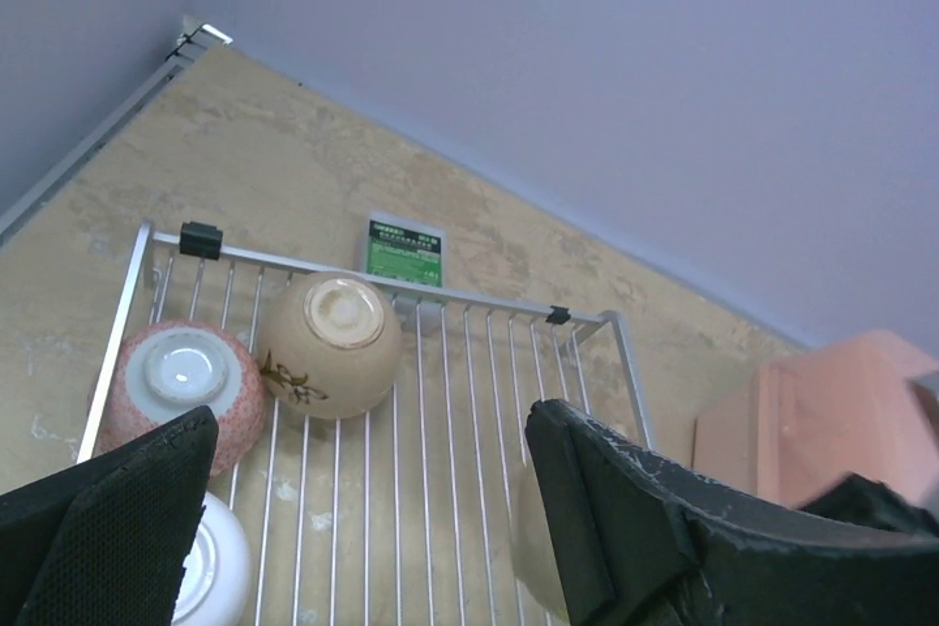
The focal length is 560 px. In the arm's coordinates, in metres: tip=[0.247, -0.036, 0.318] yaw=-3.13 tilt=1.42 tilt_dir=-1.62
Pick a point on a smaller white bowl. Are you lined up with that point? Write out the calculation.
Smaller white bowl: pixel (213, 596)
Spot straight below the gripper: (247, 578)
Gap right in the picture ≈ -0.025 m
Gap up in the picture ≈ -0.023 m
Picture right, in the arm's axes = (cos(yaw), sin(yaw)) = (cos(-3.13), sin(-3.13)) = (-1.000, -0.012)
Picture up, in the arm's axes = (-sin(yaw), cos(yaw)) = (0.012, -1.000)
Move = gap right × picture right + gap up × picture up = -0.025 × (-1.000, -0.012) + (-0.023) × (0.012, -1.000) = (0.025, 0.023) m
New position = tip + move = (0.247, -0.036) + (0.025, 0.023) = (0.272, -0.013) m
Length of the move = √(0.025² + 0.023²) = 0.034 m
Lined up (within 0.02 m)? 0.034 ≥ 0.02, so no
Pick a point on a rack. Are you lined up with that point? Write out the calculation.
Rack: pixel (367, 498)
Spot straight below the gripper: (247, 578)
Gap right in the picture ≈ 0.084 m
Gap up in the picture ≈ 0.063 m
Picture right, in the arm's axes = (cos(yaw), sin(yaw)) = (cos(-3.13), sin(-3.13)) = (-1.000, -0.012)
Picture up, in the arm's axes = (-sin(yaw), cos(yaw)) = (0.012, -1.000)
Move = gap right × picture right + gap up × picture up = 0.084 × (-1.000, -0.012) + 0.063 × (0.012, -1.000) = (-0.083, -0.064) m
New position = tip + move = (0.247, -0.036) + (-0.083, -0.064) = (0.164, -0.100) m
Length of the move = √((-0.083)² + (-0.064)²) = 0.105 m
Lined up (within 0.02 m)? 0.105 ≥ 0.02, so no
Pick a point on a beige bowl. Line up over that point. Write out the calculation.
Beige bowl: pixel (327, 335)
Spot straight below the gripper: (247, 578)
Gap right in the picture ≈ 0.021 m
Gap up in the picture ≈ 0.142 m
Picture right, in the arm's axes = (cos(yaw), sin(yaw)) = (cos(-3.13), sin(-3.13)) = (-1.000, -0.012)
Picture up, in the arm's axes = (-sin(yaw), cos(yaw)) = (0.012, -1.000)
Move = gap right × picture right + gap up × picture up = 0.021 × (-1.000, -0.012) + 0.142 × (0.012, -1.000) = (-0.019, -0.142) m
New position = tip + move = (0.247, -0.036) + (-0.019, -0.142) = (0.228, -0.178) m
Length of the move = √((-0.019)² + (-0.142)²) = 0.143 m
Lined up to begin with (within 0.02 m)? 0.143 ≥ 0.02, so no
